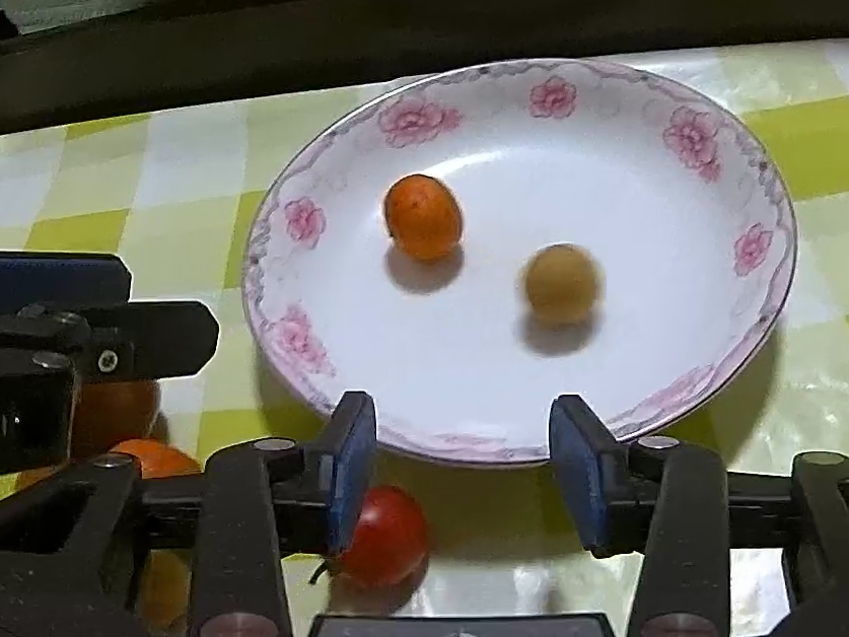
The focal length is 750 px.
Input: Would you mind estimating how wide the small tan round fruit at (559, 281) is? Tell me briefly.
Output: Maybe 2.5cm.
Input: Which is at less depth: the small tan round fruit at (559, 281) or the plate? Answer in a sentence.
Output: The small tan round fruit is nearer.
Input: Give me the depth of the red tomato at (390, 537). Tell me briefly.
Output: 18.1cm from the camera.
